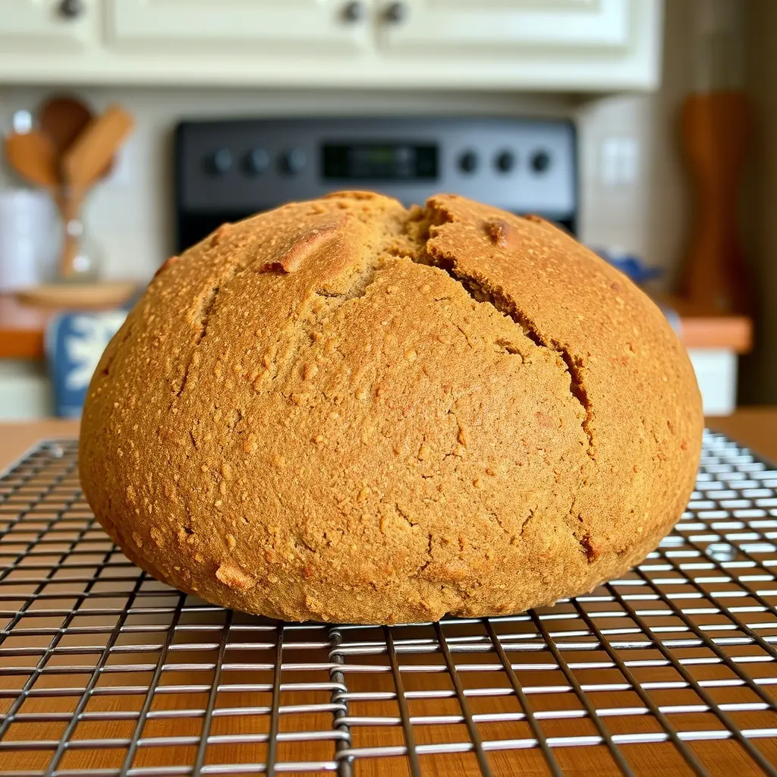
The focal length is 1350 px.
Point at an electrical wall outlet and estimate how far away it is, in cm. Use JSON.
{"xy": [619, 162], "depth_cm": 270.3}
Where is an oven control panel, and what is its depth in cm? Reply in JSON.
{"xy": [374, 163], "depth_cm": 259.4}
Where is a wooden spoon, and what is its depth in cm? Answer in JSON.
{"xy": [88, 172], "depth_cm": 255.4}
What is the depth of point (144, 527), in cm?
138.3
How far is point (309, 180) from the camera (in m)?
2.589
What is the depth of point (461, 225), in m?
1.439
